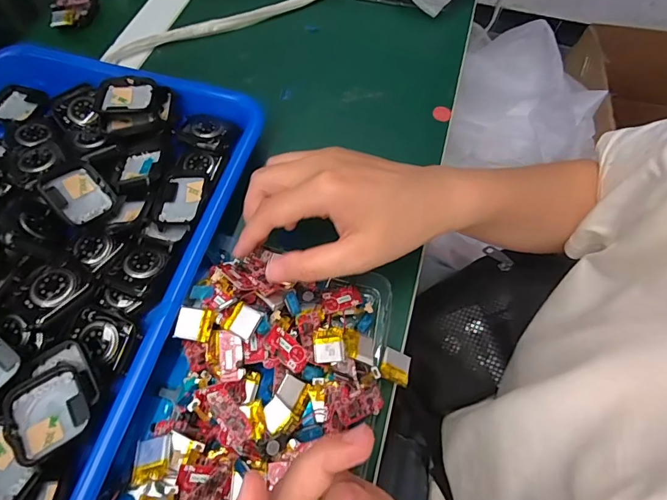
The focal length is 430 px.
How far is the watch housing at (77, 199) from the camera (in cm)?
28.7
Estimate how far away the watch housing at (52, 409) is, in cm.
22.6
